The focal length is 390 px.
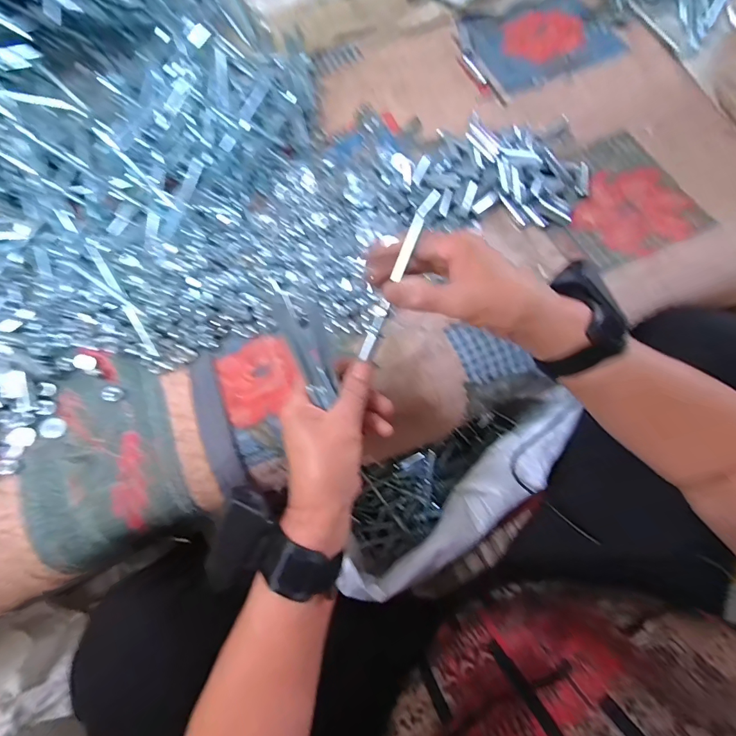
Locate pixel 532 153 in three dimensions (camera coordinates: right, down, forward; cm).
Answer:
(18.0, -23.9, 44.2)

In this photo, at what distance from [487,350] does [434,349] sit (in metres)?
0.053

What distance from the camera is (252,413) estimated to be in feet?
1.221

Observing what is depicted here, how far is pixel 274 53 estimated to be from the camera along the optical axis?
49.3 cm

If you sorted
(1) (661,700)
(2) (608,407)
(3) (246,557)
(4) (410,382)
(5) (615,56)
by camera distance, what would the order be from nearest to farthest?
(1) (661,700) < (3) (246,557) < (2) (608,407) < (4) (410,382) < (5) (615,56)

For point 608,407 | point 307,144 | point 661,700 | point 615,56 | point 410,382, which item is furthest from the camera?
point 615,56

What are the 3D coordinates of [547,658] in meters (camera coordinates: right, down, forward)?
(0.123, 0.202, 0.288)

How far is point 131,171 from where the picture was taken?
39.6 centimetres

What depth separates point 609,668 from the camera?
0.832 ft

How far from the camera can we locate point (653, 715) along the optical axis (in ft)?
0.732

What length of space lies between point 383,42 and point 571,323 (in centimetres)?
48.2

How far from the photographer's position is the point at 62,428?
1.177 feet

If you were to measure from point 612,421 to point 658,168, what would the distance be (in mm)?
319

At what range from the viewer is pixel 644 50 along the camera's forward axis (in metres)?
0.516

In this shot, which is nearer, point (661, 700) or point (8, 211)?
point (661, 700)

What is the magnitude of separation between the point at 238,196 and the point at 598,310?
1.224 ft

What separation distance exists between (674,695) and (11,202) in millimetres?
694

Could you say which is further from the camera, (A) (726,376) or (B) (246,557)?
(A) (726,376)

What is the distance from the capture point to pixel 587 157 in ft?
1.553

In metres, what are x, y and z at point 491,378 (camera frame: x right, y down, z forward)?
(0.121, 0.009, 0.400)

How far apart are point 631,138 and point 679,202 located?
99mm

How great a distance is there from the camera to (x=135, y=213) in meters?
0.416

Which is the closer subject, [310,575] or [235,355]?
[310,575]
